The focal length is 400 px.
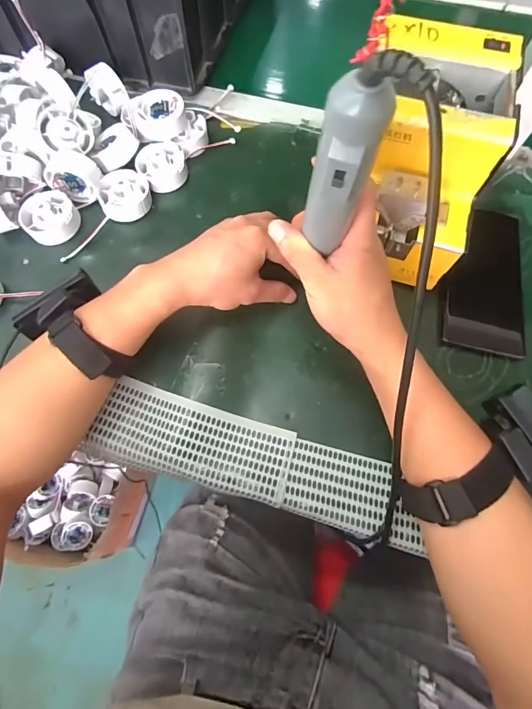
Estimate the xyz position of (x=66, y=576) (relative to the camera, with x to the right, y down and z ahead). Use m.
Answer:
(-0.476, 0.510, 1.039)

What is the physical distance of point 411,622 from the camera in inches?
19.22

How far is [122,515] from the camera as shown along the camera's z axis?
33.60 inches

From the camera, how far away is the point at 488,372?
0.373 metres

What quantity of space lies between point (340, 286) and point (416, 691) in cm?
42.4

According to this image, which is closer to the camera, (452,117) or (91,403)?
(452,117)

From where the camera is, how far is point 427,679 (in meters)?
0.461

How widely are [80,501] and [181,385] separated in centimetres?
64.0

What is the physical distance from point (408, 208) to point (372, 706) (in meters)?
0.448

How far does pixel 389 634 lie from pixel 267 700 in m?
0.145

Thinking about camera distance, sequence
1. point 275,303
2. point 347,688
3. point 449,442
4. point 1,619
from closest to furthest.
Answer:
1. point 449,442
2. point 275,303
3. point 347,688
4. point 1,619

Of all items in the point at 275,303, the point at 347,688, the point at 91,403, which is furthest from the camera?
the point at 347,688

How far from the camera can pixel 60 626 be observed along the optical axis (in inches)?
40.31

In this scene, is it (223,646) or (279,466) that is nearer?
(279,466)

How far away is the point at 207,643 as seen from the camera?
449 millimetres

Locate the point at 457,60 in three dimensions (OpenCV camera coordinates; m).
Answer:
(0.160, -0.247, 0.301)

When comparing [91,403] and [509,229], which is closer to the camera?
[91,403]

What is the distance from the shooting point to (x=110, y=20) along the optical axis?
40.5 centimetres

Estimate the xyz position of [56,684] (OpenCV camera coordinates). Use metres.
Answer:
(-0.462, 0.707, 0.999)

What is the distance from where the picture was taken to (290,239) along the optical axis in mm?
282

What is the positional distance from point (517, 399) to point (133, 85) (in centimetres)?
55.0

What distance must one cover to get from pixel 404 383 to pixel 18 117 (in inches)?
19.27

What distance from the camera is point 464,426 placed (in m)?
0.284
